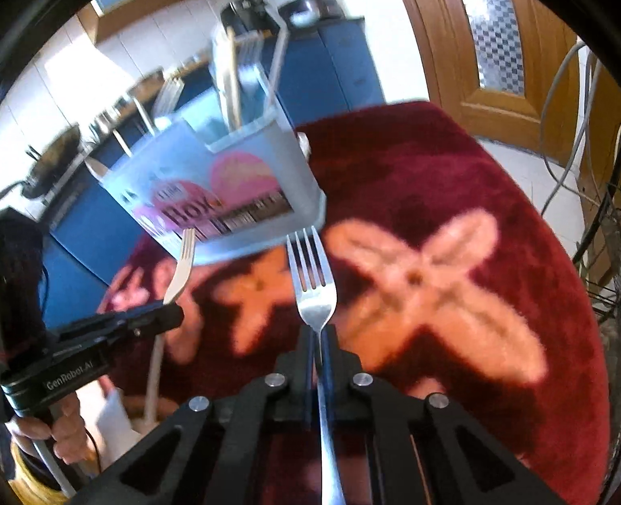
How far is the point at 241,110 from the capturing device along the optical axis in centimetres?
17.5

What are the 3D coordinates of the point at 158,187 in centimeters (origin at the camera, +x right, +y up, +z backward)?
(-12.7, 5.7, -17.4)

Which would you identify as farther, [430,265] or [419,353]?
[430,265]

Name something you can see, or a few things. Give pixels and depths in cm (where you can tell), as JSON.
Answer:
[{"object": "metal fork", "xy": [315, 288]}, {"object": "red flowered cloth", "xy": [496, 183], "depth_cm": 17.2}]

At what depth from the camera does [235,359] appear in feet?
0.500

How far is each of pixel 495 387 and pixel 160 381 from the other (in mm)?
239

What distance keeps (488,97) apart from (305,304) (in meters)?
1.438

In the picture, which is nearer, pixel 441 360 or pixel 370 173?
pixel 441 360

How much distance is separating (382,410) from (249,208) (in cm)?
17.4

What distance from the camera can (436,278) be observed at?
14.0 centimetres

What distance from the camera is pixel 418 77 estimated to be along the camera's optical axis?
3.394 ft

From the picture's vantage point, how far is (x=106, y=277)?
533mm

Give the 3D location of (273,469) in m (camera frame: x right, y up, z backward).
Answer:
(-0.021, -0.117, -0.095)

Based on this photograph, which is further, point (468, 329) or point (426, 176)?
point (426, 176)

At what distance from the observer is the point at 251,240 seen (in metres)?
0.225

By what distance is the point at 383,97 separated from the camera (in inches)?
49.78

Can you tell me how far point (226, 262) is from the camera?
232 mm

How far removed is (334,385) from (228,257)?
0.620ft
